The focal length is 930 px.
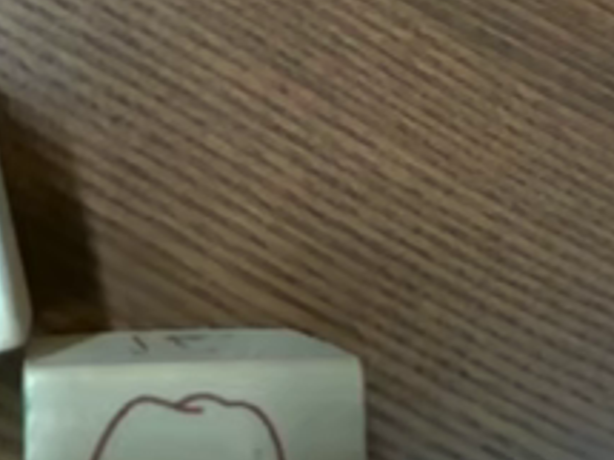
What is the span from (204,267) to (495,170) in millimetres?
39

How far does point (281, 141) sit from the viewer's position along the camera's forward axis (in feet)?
0.375

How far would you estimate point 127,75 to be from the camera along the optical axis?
0.359 ft

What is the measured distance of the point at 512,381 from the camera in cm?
12.2

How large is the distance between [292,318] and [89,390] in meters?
0.040

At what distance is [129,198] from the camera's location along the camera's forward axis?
10.9 centimetres

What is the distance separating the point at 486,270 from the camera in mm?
121

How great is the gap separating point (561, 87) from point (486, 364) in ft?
0.121

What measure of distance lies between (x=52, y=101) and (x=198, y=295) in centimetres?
2.9

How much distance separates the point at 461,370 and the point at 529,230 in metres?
0.020

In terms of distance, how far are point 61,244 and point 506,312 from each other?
0.056 metres

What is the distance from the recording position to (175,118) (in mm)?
111

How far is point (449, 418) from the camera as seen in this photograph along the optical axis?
120mm

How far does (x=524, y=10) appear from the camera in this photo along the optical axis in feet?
0.403

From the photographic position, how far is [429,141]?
0.119m

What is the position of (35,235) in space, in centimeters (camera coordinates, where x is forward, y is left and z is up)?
(10.6, 3.2, -0.1)

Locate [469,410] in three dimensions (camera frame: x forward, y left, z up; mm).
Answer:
(121, -20, -22)

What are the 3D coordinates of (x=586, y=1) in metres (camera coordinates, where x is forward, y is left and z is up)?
(0.125, -0.036, 0.030)
